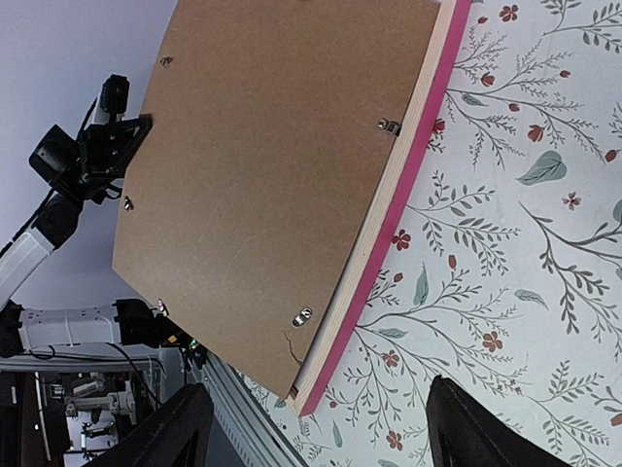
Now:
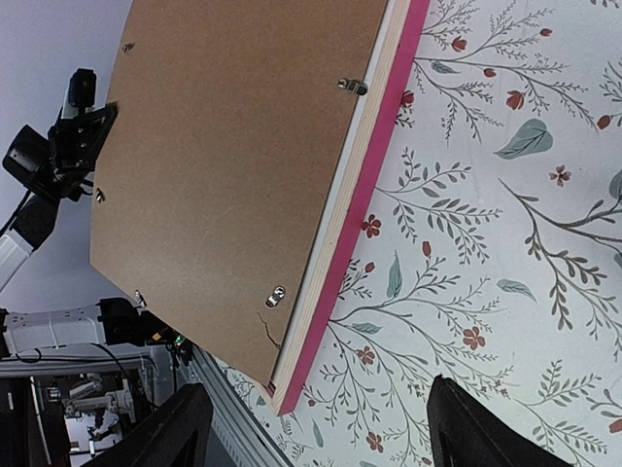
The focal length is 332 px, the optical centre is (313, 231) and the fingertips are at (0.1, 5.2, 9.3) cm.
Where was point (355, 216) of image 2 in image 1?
[386, 232]
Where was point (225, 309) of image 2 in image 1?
[251, 325]
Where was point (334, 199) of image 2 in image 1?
[367, 228]
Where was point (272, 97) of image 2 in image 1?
[313, 130]
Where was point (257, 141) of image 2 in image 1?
[296, 170]
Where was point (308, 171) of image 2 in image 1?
[344, 204]
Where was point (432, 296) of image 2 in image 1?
[456, 304]
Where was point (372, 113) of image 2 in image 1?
[407, 142]
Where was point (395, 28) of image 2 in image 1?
[430, 67]
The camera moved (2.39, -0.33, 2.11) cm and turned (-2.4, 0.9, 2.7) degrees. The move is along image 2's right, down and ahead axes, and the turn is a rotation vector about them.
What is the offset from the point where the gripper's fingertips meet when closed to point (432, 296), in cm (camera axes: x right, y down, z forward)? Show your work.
Match in image 1: (456, 304)
Lens distortion: too large to triangulate
Depth ≈ 19.3 cm
Right of the camera ≈ 7.4 cm
Down from the camera ≈ 4.0 cm
Offset = (right, down, depth) - fingertips = (7.4, 4.0, 19.3) - (0.1, 5.2, 9.3) = (7.3, -1.2, 10.0) cm
Would closing now pinch that exact spot? no
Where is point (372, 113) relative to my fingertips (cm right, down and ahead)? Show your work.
Match in image 1: (407, 142)
Lens distortion: too large to triangulate
Depth ≈ 21.0 cm
Right of the camera ≈ 4.0 cm
Down from the camera ≈ -7.9 cm
Offset = (right, down, depth) - fingertips = (4.0, -7.9, 21.0) - (0.1, 5.2, 9.3) = (3.9, -13.1, 11.7) cm
Would closing now pinch that exact spot? no
